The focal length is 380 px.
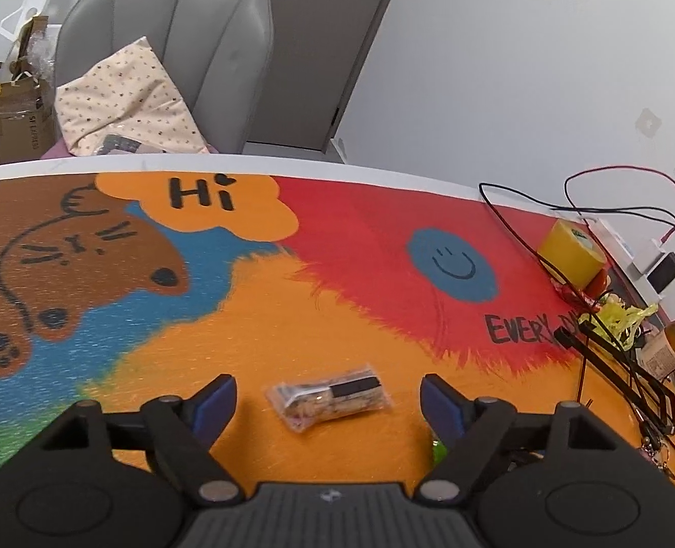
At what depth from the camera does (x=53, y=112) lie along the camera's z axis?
0.570 metres

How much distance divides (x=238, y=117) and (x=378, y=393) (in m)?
0.685

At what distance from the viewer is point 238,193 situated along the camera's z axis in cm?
29.5

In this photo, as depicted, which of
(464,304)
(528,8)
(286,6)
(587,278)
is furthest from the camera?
(286,6)

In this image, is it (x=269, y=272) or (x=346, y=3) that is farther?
(x=346, y=3)

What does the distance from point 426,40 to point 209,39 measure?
921 millimetres

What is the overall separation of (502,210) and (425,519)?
18.77 inches

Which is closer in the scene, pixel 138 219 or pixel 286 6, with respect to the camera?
pixel 138 219

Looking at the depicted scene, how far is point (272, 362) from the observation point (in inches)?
7.90

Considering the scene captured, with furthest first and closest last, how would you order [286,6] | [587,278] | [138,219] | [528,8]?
1. [286,6]
2. [528,8]
3. [587,278]
4. [138,219]

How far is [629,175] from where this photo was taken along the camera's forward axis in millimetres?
615

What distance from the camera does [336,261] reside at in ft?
0.908

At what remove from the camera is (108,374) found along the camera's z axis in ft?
0.525

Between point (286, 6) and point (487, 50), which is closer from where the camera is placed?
point (487, 50)

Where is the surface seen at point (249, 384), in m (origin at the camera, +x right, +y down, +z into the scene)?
(-0.046, 0.057, 0.187)

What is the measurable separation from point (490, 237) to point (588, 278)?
0.134 meters

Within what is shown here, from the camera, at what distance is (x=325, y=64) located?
1630mm

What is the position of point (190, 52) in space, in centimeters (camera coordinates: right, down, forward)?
(-31.6, -48.6, 67.6)

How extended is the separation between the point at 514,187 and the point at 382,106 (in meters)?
0.816

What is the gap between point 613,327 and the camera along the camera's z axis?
0.324 meters

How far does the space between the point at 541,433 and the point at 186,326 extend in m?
0.180

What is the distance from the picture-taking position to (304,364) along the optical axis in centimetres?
20.7

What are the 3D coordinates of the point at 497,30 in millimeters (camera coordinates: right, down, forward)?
(495, -758, 913)
